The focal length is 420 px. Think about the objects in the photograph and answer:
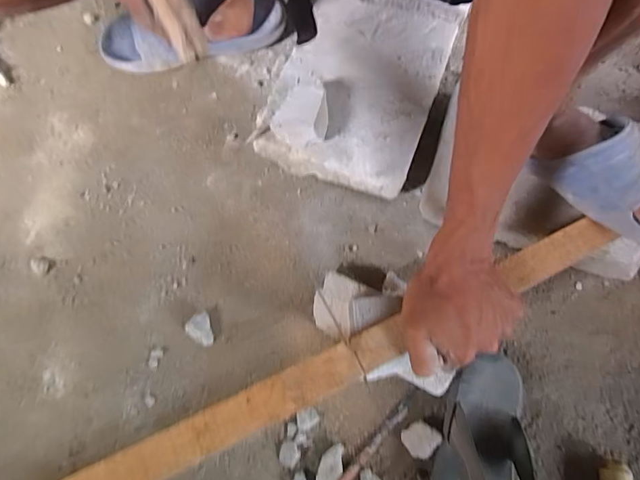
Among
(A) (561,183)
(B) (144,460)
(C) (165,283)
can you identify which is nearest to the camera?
(B) (144,460)

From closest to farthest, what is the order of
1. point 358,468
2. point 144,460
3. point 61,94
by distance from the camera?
point 144,460 < point 358,468 < point 61,94

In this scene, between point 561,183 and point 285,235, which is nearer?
point 561,183

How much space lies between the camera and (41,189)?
2.008 ft

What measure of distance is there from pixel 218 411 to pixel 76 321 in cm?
31.8

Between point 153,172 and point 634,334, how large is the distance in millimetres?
703

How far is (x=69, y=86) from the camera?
2.147 feet

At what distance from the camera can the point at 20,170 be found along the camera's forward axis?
2.037 ft

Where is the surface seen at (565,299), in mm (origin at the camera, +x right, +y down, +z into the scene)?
(333, 81, 555)

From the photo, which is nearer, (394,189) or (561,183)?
(561,183)

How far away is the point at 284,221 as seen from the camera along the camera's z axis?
592mm

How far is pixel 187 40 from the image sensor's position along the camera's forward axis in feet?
0.965

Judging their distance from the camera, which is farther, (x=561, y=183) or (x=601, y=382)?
(x=601, y=382)

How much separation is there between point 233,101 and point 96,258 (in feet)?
0.971

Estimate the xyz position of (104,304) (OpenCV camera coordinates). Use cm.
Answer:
(-28.7, 8.6, 57.2)

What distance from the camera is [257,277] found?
1.889 feet

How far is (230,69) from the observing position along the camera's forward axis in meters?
0.644

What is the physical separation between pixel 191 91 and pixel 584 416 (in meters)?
0.705

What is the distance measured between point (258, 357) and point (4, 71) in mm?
582

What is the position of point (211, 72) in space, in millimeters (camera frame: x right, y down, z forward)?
(-165, -256, 642)

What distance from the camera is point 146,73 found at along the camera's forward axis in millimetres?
625

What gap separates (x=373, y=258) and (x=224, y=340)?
0.740 ft

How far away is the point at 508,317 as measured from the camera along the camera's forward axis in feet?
1.208
